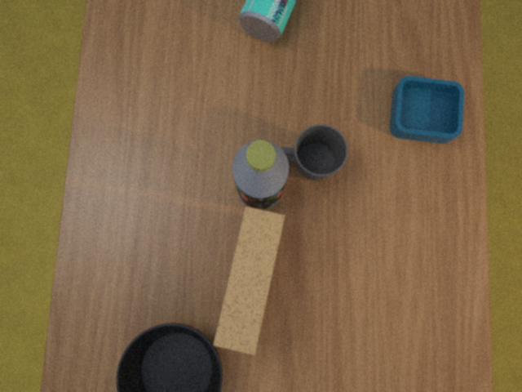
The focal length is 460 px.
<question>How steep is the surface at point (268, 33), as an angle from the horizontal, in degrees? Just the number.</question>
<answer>90</answer>
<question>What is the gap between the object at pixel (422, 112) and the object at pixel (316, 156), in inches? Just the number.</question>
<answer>3.5</answer>
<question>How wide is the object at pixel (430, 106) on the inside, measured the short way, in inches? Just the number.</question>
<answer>2.8</answer>
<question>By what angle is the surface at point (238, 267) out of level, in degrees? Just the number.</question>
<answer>0</answer>
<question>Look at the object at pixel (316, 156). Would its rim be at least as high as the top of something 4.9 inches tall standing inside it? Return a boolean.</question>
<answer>False</answer>
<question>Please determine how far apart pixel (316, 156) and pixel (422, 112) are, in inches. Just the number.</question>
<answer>6.7</answer>
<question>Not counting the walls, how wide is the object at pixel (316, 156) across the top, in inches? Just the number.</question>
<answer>2.6</answer>
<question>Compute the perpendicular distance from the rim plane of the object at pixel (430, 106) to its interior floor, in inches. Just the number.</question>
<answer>0.9</answer>
